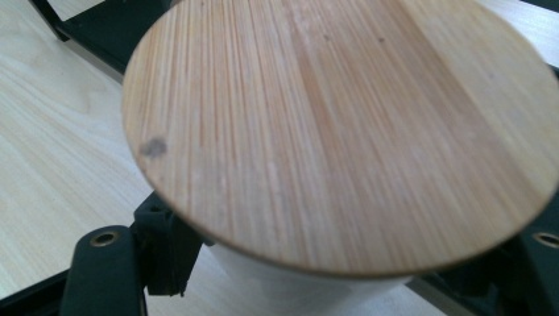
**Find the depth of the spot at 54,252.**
156 millimetres.

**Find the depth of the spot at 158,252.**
74 millimetres.

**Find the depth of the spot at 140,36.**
241 millimetres.

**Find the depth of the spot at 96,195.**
174 millimetres.

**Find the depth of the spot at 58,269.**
151 millimetres.

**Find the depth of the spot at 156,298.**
145 millimetres.

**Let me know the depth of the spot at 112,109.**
210 millimetres.

